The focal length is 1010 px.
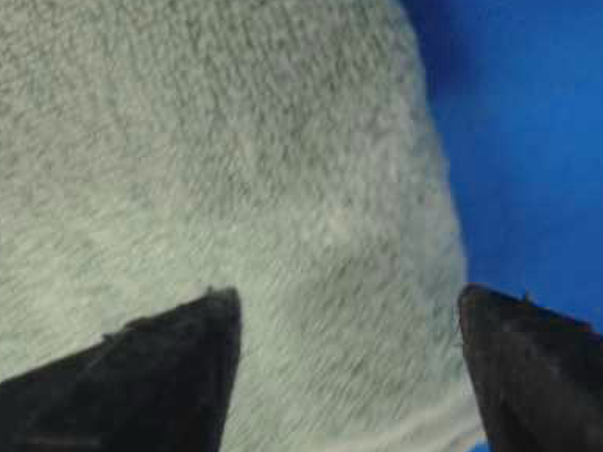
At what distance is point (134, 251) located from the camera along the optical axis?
7.54 inches

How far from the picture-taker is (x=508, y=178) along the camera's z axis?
21.3 cm

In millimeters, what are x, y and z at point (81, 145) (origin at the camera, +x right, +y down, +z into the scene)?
(-40, -14, 186)

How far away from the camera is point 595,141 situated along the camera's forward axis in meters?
0.212

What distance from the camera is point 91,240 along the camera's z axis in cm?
19.1

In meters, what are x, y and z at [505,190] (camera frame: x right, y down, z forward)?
(0.043, -0.007, 0.214)

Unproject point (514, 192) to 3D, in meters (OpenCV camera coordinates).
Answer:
(0.045, -0.007, 0.214)

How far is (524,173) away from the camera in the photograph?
213 mm

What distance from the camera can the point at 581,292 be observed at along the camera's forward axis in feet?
0.730

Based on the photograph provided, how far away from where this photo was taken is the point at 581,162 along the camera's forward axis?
0.213 meters

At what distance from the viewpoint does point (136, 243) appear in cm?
19.1

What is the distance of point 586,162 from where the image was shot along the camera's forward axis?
21.3 cm
